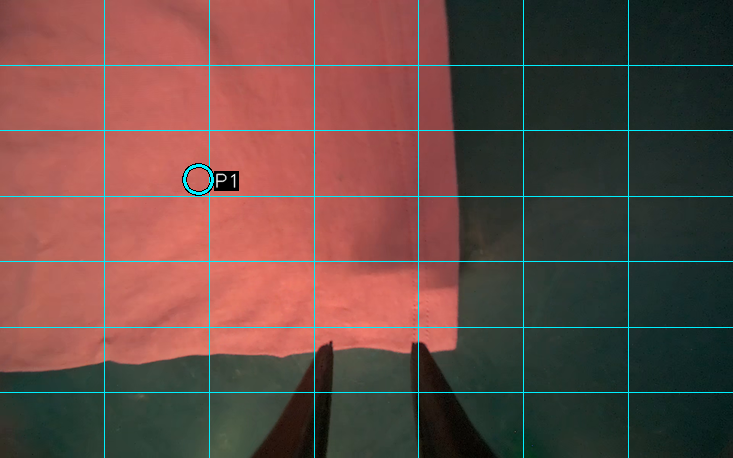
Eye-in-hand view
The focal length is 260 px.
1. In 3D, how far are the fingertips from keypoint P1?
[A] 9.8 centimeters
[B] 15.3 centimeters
A
